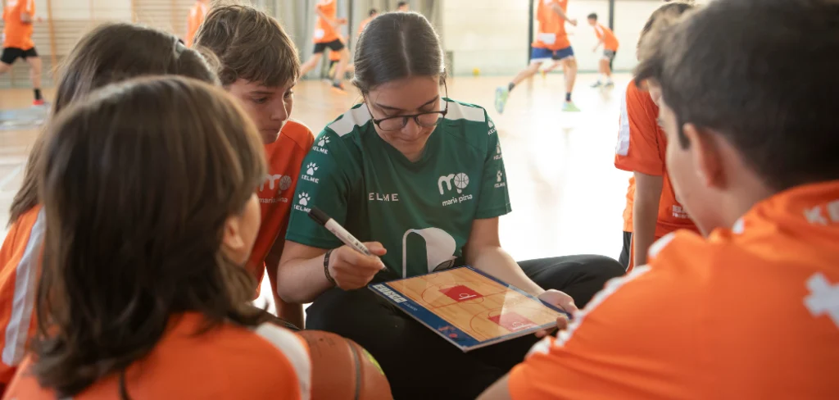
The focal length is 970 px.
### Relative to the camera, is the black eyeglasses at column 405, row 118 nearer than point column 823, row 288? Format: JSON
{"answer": false}

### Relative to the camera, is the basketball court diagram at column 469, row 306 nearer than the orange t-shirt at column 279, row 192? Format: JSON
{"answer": true}

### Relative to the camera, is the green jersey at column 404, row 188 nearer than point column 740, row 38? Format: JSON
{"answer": false}

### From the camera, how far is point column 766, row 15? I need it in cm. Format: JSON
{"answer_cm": 110.3}

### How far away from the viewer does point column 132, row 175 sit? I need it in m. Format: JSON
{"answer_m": 1.103}

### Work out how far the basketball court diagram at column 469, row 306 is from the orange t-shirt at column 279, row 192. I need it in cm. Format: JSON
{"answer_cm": 49.5}

